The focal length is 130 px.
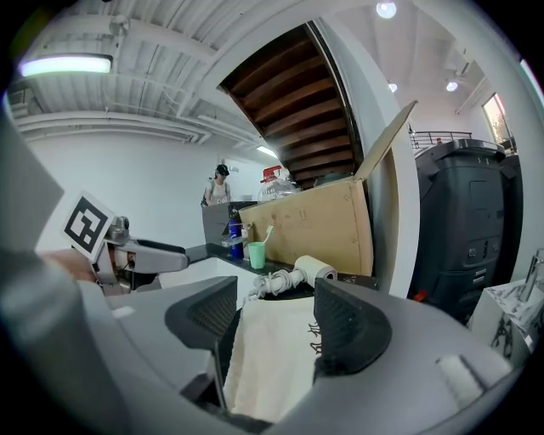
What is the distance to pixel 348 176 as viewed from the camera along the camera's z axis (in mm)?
1216

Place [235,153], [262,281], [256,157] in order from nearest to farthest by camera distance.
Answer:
1. [262,281]
2. [235,153]
3. [256,157]

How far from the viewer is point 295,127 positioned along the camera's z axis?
5.424 feet

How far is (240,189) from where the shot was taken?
3129 mm

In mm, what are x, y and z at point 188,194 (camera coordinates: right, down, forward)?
(-1626, -379, 2161)

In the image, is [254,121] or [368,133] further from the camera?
[254,121]

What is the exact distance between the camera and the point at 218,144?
262.3 centimetres

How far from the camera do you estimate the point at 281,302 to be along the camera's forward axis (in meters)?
0.242

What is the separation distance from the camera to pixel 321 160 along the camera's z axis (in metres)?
2.012

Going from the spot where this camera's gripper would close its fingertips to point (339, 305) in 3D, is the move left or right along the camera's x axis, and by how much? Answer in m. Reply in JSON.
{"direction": "right", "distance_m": 0.051}

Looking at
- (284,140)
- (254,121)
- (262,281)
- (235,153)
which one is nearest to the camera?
(262,281)

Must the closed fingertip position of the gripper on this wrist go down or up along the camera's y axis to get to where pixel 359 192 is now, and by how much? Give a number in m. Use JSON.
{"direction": "up", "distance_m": 0.111}

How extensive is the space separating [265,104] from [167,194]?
215.2 centimetres

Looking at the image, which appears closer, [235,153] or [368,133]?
[368,133]

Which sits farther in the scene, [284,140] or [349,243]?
[284,140]

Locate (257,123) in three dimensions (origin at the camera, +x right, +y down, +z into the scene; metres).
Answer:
(-0.240, -1.393, 1.704)

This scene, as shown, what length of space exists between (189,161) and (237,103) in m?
1.472

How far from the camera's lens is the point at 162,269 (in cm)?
13.8

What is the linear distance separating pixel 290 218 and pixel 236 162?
10.177 feet

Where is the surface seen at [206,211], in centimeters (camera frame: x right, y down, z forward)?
(-63.4, -2.8, 113.6)

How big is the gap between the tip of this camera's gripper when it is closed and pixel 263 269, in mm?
388

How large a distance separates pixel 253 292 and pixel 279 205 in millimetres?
288

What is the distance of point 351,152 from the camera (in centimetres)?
170.0

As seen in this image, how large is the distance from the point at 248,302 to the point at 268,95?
2.030 m

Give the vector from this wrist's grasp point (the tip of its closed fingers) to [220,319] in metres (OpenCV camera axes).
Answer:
(-0.035, 0.029, -0.027)

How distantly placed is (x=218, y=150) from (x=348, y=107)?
267.1 cm

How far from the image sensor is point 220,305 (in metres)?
0.082
